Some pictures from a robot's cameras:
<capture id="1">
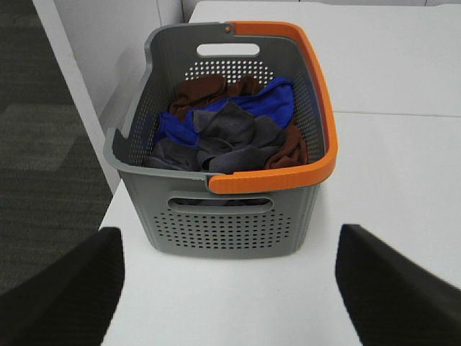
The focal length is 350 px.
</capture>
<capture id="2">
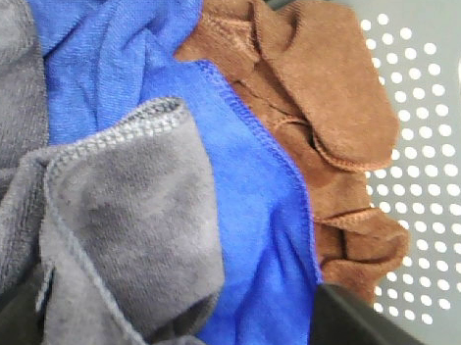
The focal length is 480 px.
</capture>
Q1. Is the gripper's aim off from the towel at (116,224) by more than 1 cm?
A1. yes

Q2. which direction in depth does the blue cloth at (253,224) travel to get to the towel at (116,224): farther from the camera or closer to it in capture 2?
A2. closer

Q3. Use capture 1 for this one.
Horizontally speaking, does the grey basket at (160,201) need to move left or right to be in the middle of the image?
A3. right

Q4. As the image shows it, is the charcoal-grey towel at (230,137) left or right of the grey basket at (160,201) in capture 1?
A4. right

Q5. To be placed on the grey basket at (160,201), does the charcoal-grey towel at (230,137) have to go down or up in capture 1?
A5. down

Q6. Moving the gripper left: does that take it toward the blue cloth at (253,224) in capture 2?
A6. no

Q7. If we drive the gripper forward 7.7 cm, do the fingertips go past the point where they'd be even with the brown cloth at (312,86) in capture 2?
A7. no

